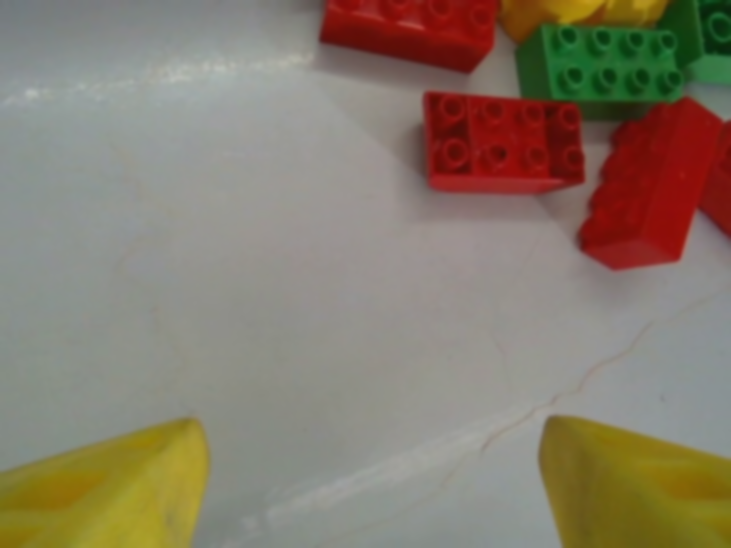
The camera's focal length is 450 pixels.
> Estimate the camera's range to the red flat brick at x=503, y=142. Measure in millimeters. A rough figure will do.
163 millimetres
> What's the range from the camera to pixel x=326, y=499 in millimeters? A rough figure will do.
152 millimetres
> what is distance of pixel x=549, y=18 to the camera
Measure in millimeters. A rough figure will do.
173 millimetres
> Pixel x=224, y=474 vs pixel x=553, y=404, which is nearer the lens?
pixel x=224, y=474
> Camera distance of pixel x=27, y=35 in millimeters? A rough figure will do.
145 millimetres
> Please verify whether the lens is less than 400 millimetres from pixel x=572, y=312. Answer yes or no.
yes
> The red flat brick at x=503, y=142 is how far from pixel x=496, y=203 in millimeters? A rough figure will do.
27 millimetres
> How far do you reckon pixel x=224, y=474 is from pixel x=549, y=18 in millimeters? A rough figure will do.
204 millimetres
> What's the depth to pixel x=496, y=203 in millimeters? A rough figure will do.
181 millimetres
